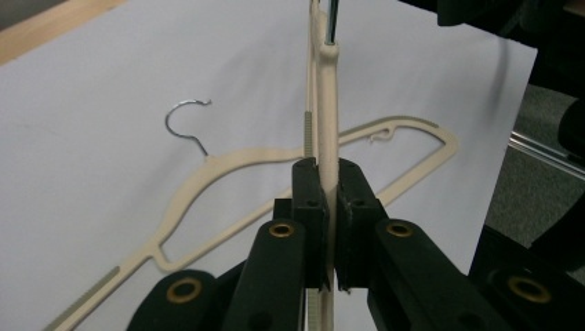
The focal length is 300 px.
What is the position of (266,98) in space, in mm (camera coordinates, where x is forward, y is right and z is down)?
(323, -28, -72)

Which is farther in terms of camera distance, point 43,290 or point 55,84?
point 55,84

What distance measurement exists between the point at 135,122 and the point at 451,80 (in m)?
0.35

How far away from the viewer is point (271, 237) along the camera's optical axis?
70 mm

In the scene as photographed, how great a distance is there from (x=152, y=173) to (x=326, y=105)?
0.22 m

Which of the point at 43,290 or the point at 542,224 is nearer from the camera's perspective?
the point at 43,290

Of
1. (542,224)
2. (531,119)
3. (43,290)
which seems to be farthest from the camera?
(531,119)

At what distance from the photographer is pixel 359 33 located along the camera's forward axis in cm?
39.7

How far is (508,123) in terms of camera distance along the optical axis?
1.063ft

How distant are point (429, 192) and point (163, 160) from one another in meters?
0.24

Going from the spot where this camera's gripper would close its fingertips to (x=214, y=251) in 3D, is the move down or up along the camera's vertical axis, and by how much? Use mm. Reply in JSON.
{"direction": "down", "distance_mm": 59}

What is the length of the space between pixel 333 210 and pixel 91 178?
252 millimetres

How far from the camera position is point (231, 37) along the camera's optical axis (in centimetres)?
37.6

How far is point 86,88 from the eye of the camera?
1.030ft

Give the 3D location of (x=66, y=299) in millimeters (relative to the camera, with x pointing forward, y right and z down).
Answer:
(207, -158, 94)

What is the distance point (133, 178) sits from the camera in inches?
10.29

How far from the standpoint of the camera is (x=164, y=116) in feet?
0.99

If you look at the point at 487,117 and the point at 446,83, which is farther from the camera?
the point at 446,83

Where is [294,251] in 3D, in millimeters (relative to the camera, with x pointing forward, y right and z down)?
(65, 0, 19)

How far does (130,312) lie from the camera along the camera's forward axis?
206mm

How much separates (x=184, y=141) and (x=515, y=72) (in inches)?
15.80

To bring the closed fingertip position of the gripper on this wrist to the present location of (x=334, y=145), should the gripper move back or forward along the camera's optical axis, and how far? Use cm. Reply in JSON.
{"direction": "back", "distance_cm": 2.4}

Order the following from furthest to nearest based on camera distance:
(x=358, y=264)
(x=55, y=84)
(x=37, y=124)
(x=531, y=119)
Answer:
(x=531, y=119), (x=55, y=84), (x=37, y=124), (x=358, y=264)

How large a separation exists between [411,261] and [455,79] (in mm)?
363

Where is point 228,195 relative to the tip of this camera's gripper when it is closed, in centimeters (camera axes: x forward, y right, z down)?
(14.5, -6.5, 1.8)

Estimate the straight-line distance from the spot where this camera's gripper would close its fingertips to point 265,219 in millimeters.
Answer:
144

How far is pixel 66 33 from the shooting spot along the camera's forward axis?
359mm
